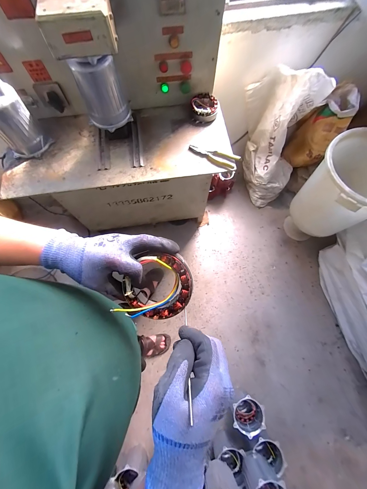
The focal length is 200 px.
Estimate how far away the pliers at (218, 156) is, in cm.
77.4
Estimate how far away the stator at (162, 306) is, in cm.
33.8
